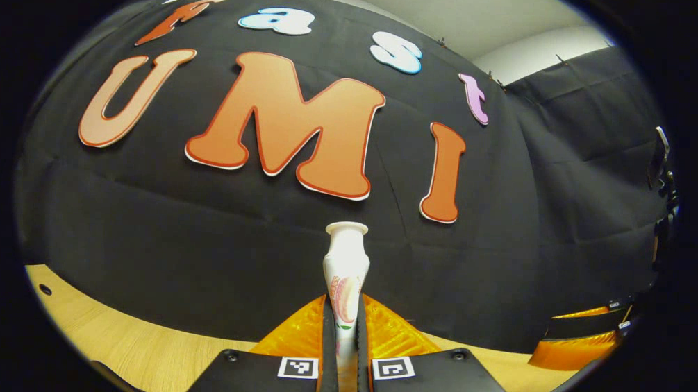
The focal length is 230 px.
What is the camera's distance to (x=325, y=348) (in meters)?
0.073

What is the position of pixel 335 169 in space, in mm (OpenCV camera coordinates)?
(-28, -62, 454)

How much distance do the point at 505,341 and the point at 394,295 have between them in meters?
0.857

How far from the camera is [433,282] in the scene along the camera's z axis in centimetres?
55.2

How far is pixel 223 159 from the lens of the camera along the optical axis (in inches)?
13.96

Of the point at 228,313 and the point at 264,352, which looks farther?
the point at 228,313

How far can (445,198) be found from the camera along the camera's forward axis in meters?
0.600

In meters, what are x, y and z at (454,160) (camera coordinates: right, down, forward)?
(0.335, -0.131, 0.644)

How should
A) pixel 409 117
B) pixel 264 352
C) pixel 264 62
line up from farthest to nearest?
1. pixel 409 117
2. pixel 264 62
3. pixel 264 352

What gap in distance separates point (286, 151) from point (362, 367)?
0.410 m

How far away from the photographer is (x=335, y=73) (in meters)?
0.484

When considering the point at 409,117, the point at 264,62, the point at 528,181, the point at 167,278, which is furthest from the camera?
the point at 528,181

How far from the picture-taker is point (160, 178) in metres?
0.295

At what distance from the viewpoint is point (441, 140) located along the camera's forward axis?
2.052 feet

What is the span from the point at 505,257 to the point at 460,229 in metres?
0.363

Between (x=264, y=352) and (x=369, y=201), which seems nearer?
(x=264, y=352)

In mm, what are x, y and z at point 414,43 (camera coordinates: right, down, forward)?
(268, -707, 670)

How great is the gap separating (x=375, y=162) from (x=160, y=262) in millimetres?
511

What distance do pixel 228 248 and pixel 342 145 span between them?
0.328m

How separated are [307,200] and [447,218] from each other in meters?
0.409

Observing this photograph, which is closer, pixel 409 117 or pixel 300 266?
pixel 300 266

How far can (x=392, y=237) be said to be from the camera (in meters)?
0.502

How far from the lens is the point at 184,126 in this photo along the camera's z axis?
32.1 centimetres
